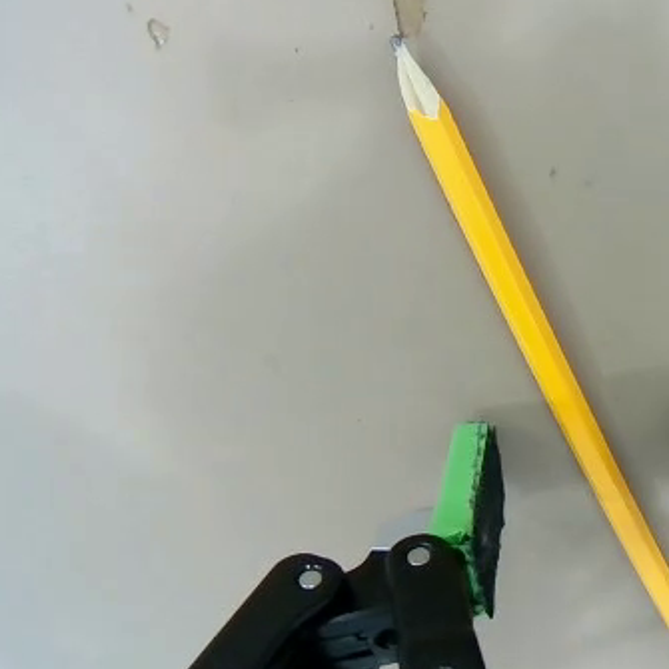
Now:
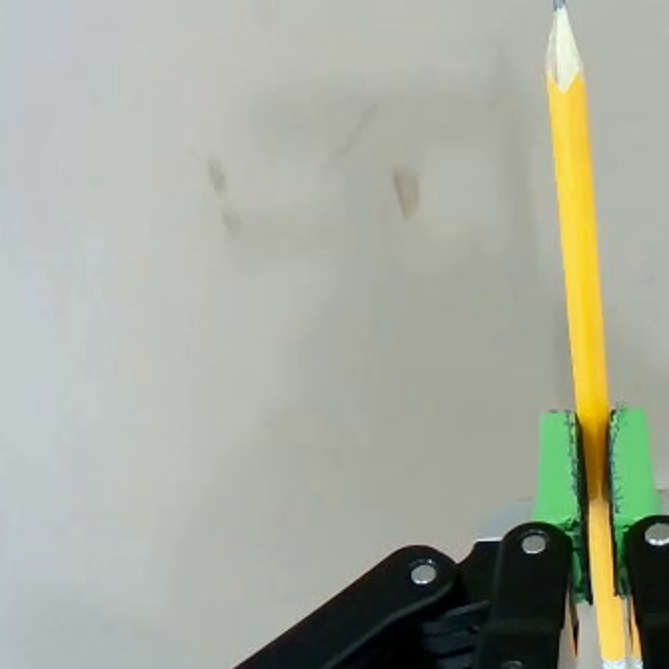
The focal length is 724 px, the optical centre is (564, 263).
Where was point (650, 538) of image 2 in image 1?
on the gripper
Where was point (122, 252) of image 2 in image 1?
[25, 74]
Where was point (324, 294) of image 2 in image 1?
[276, 145]
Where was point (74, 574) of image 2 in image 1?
out of view
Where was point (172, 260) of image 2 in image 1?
[82, 86]
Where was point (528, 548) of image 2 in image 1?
on the gripper
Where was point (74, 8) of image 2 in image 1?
out of view
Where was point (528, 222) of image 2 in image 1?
[586, 71]
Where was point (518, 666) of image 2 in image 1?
on the gripper
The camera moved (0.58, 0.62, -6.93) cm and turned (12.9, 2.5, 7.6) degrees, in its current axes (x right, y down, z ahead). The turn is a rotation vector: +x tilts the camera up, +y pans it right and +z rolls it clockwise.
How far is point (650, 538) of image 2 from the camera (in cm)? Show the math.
In image 1: it moves with the camera, so can't triangulate
Depth by eye ≈ 10.8 cm
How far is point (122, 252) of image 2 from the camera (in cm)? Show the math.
In image 1: (25, 74)
Lens distortion: too large to triangulate
Depth by eye ≈ 19.9 cm
